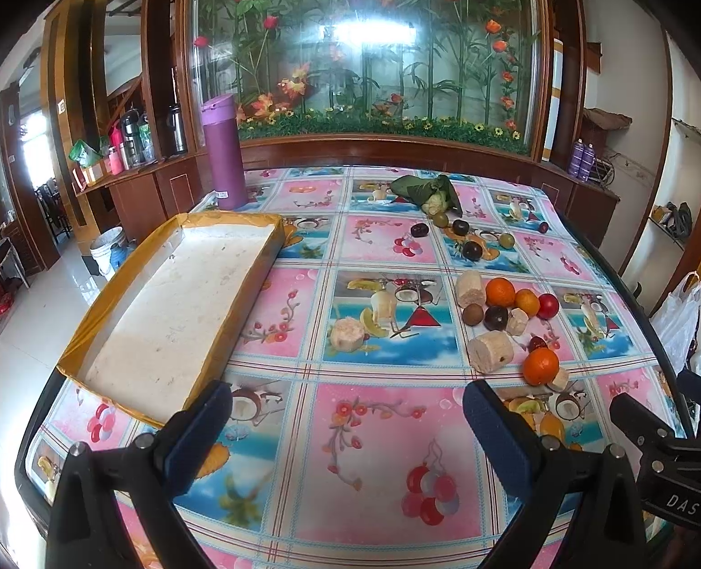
Compute the depth of point (380, 537) in camera coordinates. [cm]
Answer: Approx. 11.9 cm
Compute the depth of point (492, 121) in camera coordinates. [cm]
Answer: Approx. 111.2 cm
Compute the depth of point (477, 115) in camera coordinates. [cm]
Answer: Approx. 111.7 cm
Compute the depth of point (251, 527) in camera coordinates. [cm]
Answer: Approx. 11.9 cm
Compute the depth of point (305, 194) in camera coordinates. [cm]
Answer: Approx. 52.3 cm
Compute the depth of point (180, 193) in camera coordinates. [cm]
Answer: Approx. 126.0 cm
